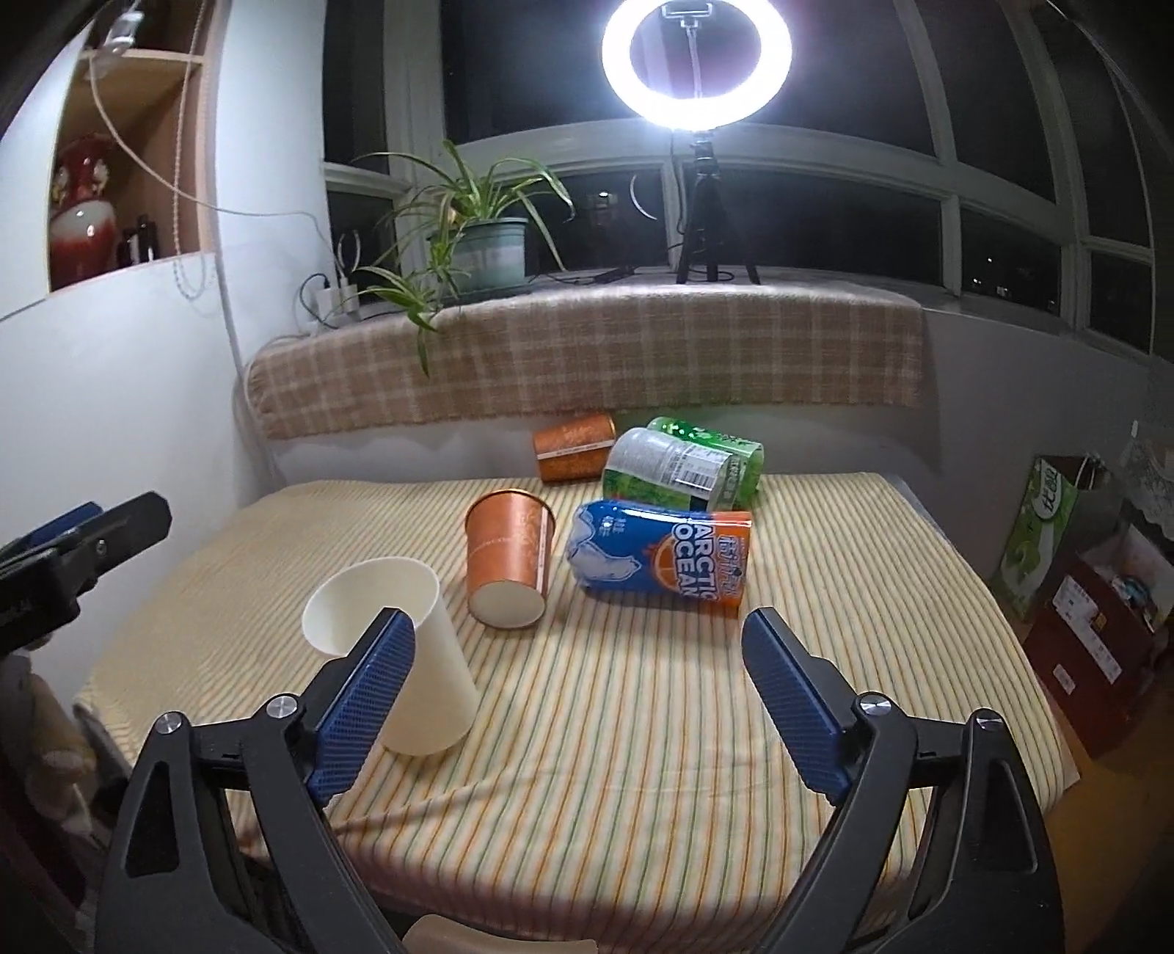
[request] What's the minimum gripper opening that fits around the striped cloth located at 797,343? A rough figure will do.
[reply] 14 cm
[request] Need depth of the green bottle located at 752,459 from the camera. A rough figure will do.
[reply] 39 cm
